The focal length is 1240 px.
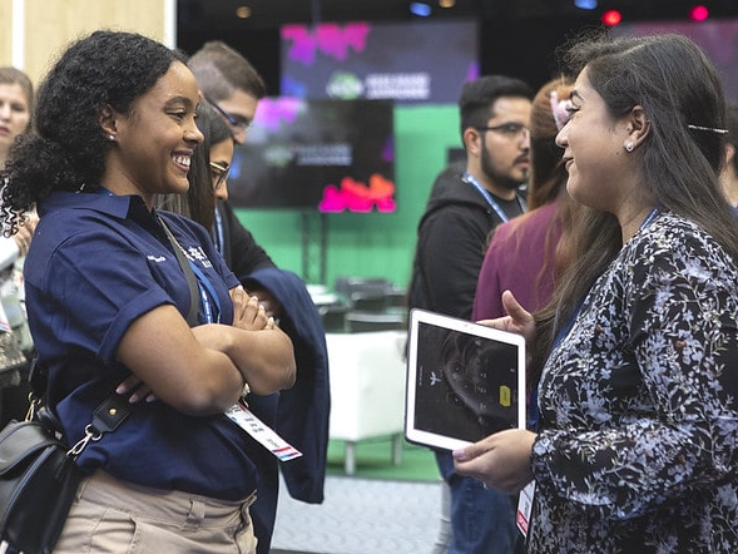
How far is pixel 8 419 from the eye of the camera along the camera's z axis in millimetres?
4124

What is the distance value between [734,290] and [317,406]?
1.26 metres

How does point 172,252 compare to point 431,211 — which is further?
point 431,211

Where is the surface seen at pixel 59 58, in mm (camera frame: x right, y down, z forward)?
(-544, -385, 2216)

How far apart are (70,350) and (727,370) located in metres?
1.02

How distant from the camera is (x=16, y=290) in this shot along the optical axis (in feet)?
13.8

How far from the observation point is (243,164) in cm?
1498

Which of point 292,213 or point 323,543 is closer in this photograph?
point 323,543

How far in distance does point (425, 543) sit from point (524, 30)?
10770 millimetres

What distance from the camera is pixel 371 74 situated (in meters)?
15.3

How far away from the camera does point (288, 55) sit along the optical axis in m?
15.8

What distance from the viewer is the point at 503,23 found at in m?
15.8

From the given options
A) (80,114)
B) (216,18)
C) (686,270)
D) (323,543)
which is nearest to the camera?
(686,270)

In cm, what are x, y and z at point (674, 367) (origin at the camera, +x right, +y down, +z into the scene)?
(41, 12, 167)

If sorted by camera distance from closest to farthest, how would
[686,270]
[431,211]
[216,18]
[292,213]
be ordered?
1. [686,270]
2. [431,211]
3. [292,213]
4. [216,18]

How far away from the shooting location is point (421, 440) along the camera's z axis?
6.39 feet

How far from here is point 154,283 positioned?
1.97 meters

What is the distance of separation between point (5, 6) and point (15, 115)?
121 centimetres

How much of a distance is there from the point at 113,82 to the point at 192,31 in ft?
55.9

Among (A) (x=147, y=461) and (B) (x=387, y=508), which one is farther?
(B) (x=387, y=508)

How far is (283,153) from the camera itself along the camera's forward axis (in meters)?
14.8

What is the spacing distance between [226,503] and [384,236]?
12840 millimetres

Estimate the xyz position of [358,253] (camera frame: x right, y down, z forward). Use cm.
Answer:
(-12, -28, 1509)
